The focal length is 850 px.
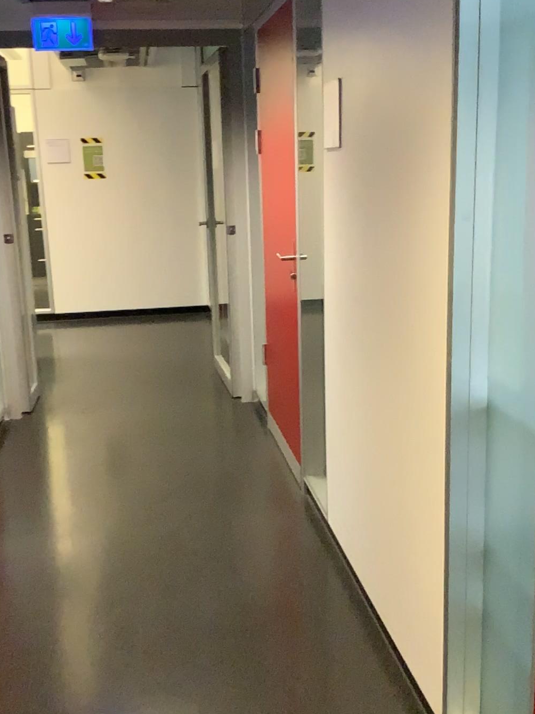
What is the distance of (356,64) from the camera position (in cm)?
246

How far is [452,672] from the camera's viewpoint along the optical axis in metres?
2.09

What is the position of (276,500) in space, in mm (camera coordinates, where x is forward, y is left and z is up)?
(3739, -41, -630)

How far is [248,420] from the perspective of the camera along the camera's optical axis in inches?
192

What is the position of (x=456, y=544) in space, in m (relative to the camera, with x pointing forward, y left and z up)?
(2.02, -0.45, -0.44)

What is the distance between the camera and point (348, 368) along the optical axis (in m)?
3.21

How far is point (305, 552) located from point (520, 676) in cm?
125

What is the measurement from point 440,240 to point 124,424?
127 inches

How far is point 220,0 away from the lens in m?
4.71

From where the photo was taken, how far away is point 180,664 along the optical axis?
8.29 ft

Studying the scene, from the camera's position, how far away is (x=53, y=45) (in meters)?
4.57

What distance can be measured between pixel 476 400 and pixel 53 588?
1768 mm

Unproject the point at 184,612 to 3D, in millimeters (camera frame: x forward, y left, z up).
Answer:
(2821, 274, -847)

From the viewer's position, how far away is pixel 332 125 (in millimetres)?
3109

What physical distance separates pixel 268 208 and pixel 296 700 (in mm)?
2733

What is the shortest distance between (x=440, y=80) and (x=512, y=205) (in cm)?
31

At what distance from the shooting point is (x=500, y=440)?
6.47 feet

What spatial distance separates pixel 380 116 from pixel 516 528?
1.14m
